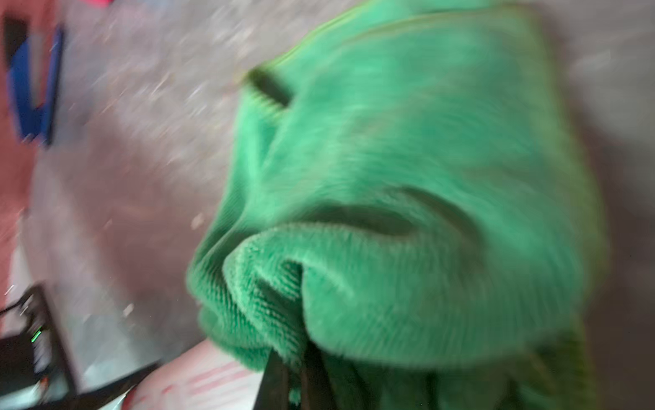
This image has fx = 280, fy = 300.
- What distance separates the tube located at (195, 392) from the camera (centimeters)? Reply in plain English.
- I'd estimate 12.3 cm.
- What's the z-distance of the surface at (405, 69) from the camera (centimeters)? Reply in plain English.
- Roughly 9.4 cm from the viewpoint.
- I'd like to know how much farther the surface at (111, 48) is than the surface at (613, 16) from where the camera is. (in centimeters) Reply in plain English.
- by 17.5 cm
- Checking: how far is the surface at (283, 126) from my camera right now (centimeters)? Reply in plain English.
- Roughly 12.0 cm.
